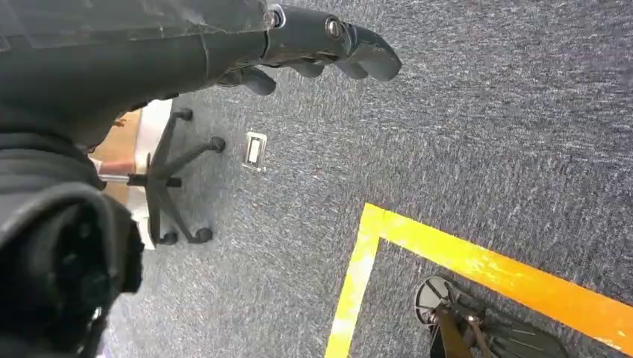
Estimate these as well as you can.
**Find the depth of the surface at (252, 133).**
Estimated at 70.2 cm.

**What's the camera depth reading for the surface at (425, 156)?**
It's about 47.7 cm away.

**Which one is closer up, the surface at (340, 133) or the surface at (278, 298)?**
The surface at (340, 133) is the nearer one.

